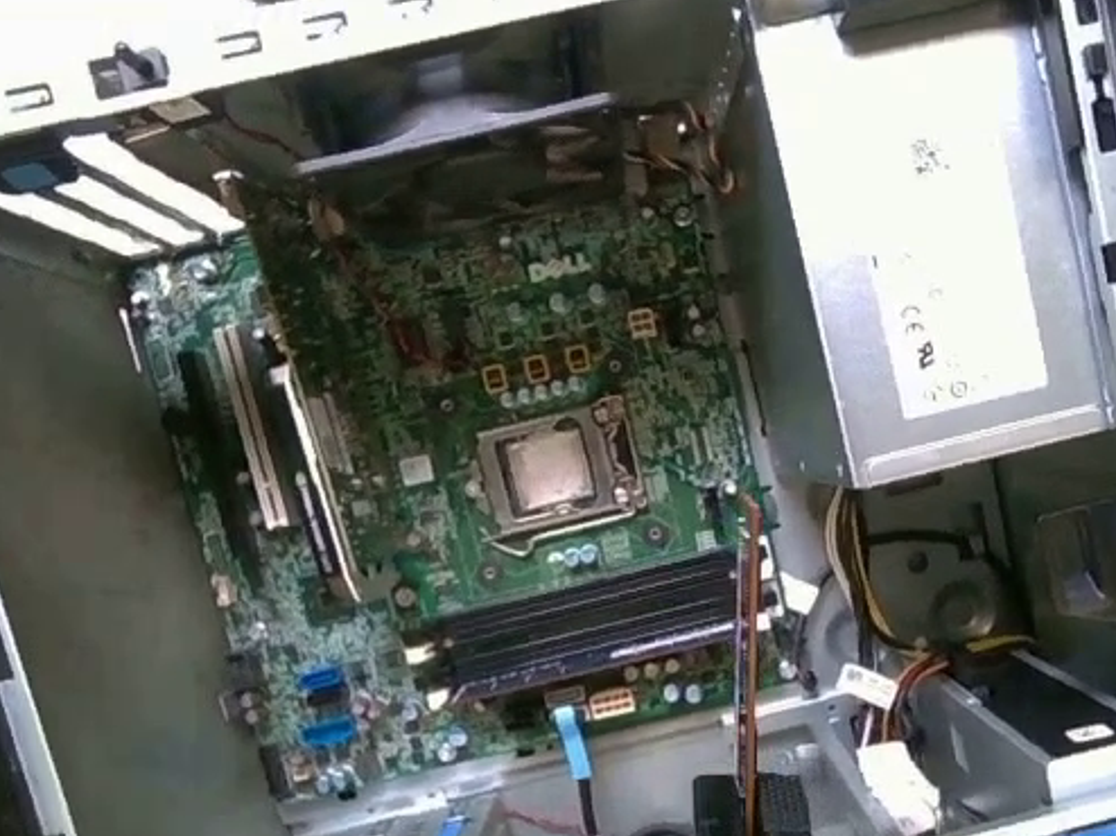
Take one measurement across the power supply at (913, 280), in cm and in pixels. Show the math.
Actual size ≈ 12.2 cm
Edges: (857, 32), (956, 464)
Size in pixels = √((956 − 857)² + (464 − 32)²) = 443 px
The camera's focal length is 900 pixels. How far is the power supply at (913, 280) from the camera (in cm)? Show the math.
Depth = focal length × actual size / size in pixels = 900 × 12.2 / 443 = 24.8 cm
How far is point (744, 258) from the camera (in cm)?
35.1
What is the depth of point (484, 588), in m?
0.395
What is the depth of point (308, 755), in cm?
39.7
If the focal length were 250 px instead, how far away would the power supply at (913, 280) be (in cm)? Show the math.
Depth = focal length × actual size / size in pixels = 250 × 12.2 / 443 = 6.9 cm
